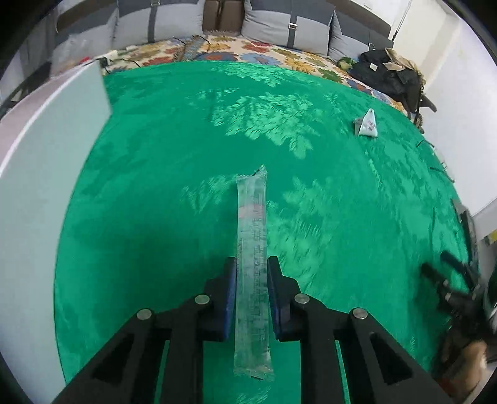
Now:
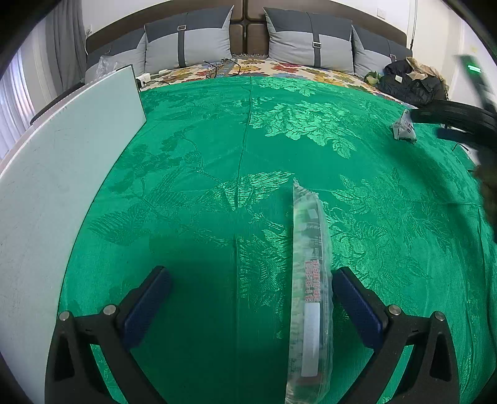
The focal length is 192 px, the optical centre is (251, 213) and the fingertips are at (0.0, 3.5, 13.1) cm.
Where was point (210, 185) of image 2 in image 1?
[174, 189]
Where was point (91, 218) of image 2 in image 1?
[69, 224]
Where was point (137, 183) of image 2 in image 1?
[107, 187]
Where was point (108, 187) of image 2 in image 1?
[81, 190]
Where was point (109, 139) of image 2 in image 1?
[77, 141]
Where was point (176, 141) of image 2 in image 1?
[141, 140]
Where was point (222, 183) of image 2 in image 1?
[184, 187]
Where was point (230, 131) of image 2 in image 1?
[192, 129]
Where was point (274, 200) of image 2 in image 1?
[231, 203]
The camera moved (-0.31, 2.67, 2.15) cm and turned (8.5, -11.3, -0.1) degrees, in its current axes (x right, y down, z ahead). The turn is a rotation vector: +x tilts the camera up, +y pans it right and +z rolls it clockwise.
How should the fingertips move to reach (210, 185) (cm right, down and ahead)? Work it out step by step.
Same point in image 1: (174, 189)
Lens distortion: small
Without the rotation = (174, 189) rotated by (-8.5, 11.3, 0.1) degrees = (216, 218)
Shift in y = 218 − 185 = 33 px
Pixels from centre = 218 − 213 = 5 px
Depth = (focal length × move down − pixels from centre × move ahead) ÷ shift = (192 × 2.67 − 5 × 2.15) ÷ 33 = (512.64 − 10.75) ÷ 33 = 501.89 ÷ 33 = 15.2 cm
Right of the camera = (x − centre x) × depth ÷ focal length = (210 − 251) × 15.2 ÷ 192 = -3.2 cm
Down from the camera = (y − centre y) × depth ÷ focal length = (185 − 213) × 15.2 ÷ 192 = -2.2 cm
Offset = (right, down, depth) − fingertips = (-3.2, -2.2, 15.2) − (0.0, 3.5, 13.1) = (-3.2, -5.7, 2.1) cm
Between the fingers? no
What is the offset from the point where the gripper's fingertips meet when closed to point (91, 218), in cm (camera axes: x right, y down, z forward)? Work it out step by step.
Same point in image 1: (69, 224)
Lens distortion: too large to triangulate
Estimated depth ≈ 13.6 cm
Right of the camera ≈ -15.3 cm
Down from the camera ≈ 0.4 cm
Offset = (right, down, depth) − fingertips = (-15.3, 0.4, 13.6) − (0.0, 3.5, 13.1) = (-15.3, -3.1, 0.5) cm
Between the fingers? no
